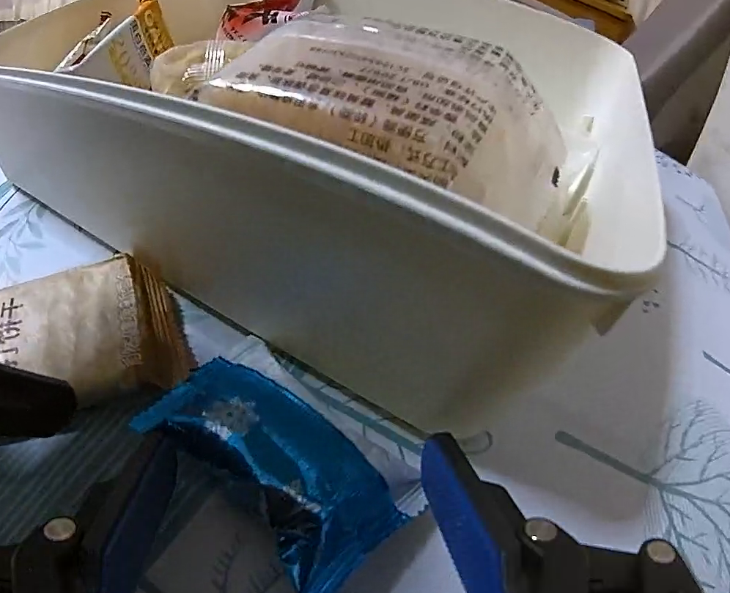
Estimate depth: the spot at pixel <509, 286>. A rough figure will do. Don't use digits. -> Seventy-six millimetres.
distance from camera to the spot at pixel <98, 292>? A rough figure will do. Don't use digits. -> One hundred forty-three millimetres.
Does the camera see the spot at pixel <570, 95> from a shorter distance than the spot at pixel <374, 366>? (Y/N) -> N.
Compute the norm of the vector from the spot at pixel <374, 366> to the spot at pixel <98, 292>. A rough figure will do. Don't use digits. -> One hundred three millimetres.
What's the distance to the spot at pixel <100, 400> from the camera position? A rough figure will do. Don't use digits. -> One hundred twenty-four millimetres.
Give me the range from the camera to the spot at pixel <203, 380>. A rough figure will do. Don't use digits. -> One hundred nineteen millimetres.
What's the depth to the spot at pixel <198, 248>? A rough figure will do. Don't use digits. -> One hundred twenty-nine millimetres.
